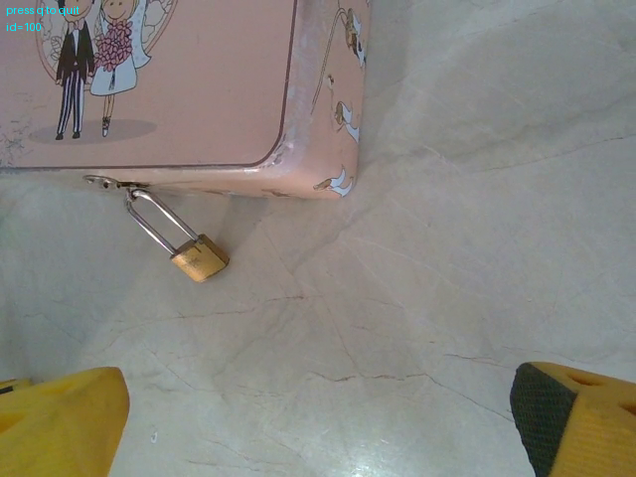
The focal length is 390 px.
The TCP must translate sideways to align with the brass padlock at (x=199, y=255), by 7.5 centimetres left.
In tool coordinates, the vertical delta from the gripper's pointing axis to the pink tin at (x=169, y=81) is 5.9 centimetres up.
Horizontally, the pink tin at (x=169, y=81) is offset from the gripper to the left.
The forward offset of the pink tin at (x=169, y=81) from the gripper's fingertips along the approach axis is 12.9 centimetres.
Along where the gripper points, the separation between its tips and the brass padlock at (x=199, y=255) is 15.2 centimetres.
